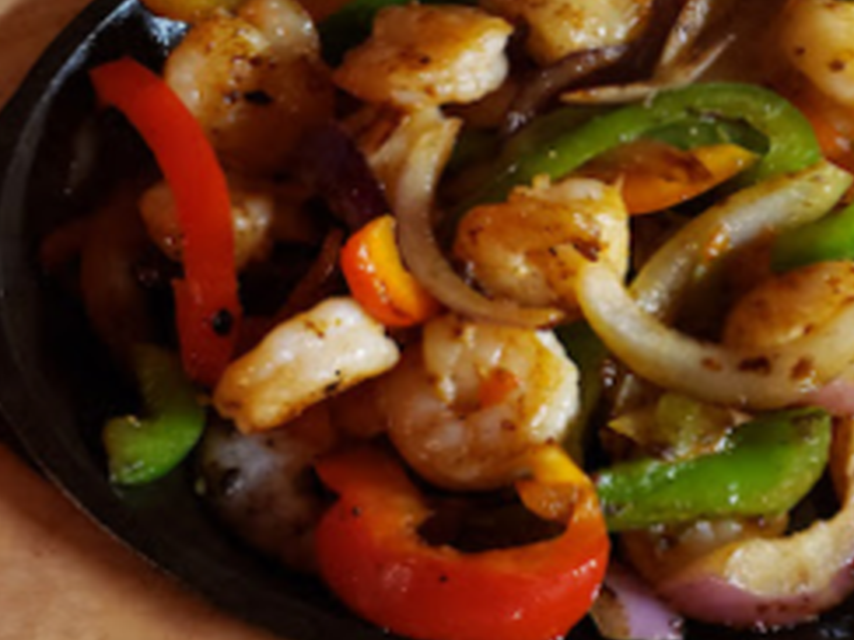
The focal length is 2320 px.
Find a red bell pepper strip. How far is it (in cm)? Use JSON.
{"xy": [190, 208], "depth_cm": 42.3}
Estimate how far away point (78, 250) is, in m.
0.440
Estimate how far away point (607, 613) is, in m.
0.403
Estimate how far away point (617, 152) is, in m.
0.436
